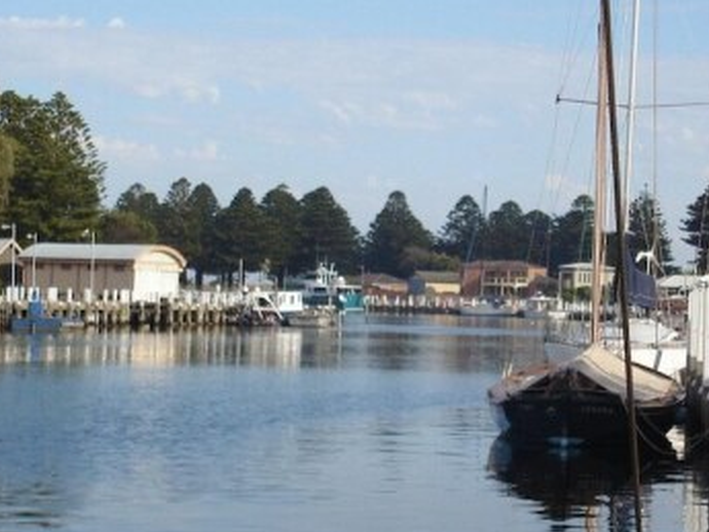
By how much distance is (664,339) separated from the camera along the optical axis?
165 feet

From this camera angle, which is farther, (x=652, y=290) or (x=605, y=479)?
(x=652, y=290)

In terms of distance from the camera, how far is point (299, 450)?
34939 millimetres

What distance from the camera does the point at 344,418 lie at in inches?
1753

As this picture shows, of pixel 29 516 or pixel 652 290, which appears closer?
pixel 29 516

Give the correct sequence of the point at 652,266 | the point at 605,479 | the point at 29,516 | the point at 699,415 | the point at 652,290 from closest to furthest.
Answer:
the point at 29,516, the point at 605,479, the point at 699,415, the point at 652,290, the point at 652,266

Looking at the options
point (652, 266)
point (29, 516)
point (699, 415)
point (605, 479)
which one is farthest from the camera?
point (652, 266)

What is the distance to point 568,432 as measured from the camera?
33.9m

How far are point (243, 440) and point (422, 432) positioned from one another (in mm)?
5177

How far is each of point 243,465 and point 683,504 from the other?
29.1 ft

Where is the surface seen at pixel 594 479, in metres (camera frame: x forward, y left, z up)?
(29.91, -4.23, -3.77)

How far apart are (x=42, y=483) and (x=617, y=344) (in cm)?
2085

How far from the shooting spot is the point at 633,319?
187 feet

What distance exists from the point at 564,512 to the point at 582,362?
9165 mm

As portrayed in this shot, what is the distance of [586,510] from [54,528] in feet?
26.4

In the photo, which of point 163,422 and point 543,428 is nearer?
point 543,428

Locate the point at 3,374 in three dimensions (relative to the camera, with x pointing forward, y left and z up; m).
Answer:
(58.58, 11.89, -3.69)

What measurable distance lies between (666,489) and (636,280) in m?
24.5

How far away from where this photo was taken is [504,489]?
28.2 meters

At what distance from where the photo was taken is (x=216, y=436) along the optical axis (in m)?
38.1

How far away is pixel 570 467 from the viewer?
105 feet

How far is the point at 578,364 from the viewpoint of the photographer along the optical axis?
34098mm

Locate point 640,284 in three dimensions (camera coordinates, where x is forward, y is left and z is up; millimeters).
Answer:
(52852, -8902, -578)
